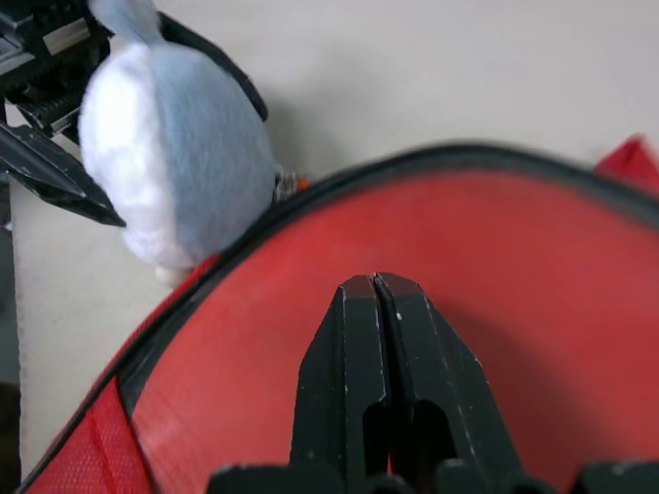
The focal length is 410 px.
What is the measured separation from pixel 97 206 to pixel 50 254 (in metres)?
0.092

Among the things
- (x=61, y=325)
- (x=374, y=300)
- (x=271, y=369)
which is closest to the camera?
(x=374, y=300)

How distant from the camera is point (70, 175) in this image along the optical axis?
13.7 cm

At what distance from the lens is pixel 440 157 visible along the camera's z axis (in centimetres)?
14.4

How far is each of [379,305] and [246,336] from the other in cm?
5.3

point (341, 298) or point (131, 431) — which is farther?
point (131, 431)

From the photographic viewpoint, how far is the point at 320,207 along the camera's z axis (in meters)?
0.144

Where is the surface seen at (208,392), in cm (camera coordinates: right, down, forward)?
(-3.3, 4.1, 11.4)

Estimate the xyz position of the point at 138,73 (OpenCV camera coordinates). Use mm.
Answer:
(-57, -53, 121)

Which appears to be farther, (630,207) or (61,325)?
(61,325)

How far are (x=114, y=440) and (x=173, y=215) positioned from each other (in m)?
0.069

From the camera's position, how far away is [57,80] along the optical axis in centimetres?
16.5

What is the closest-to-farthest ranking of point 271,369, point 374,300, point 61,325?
1. point 374,300
2. point 271,369
3. point 61,325

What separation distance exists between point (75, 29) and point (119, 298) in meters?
0.112

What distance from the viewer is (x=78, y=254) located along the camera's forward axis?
0.200 m

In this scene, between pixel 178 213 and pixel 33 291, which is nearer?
pixel 178 213

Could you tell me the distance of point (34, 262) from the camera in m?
0.205

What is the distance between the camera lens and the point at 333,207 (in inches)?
5.57

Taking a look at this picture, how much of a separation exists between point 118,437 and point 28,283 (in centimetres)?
12.8

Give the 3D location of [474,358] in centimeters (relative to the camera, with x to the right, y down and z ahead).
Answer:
(2.5, 1.9, 6.9)

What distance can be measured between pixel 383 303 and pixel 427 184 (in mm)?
71

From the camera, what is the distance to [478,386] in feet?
0.209

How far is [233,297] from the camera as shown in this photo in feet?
0.421
